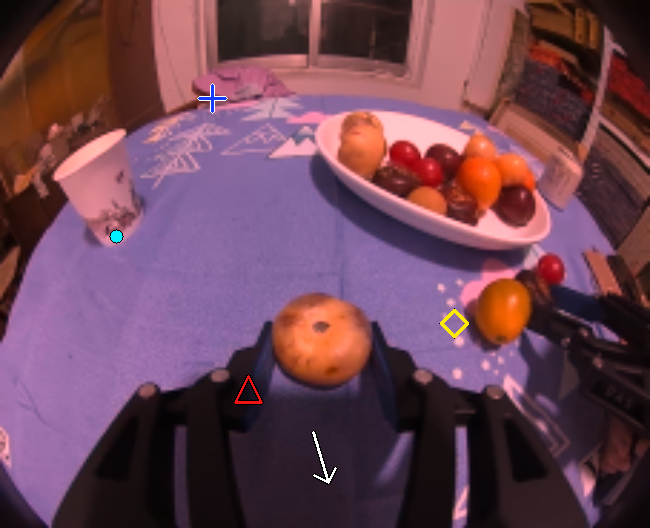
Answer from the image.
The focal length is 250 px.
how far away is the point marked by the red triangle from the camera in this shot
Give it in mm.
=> 73 millimetres
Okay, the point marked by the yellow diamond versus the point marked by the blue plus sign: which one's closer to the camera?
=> the point marked by the yellow diamond
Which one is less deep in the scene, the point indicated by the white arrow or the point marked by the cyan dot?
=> the point indicated by the white arrow
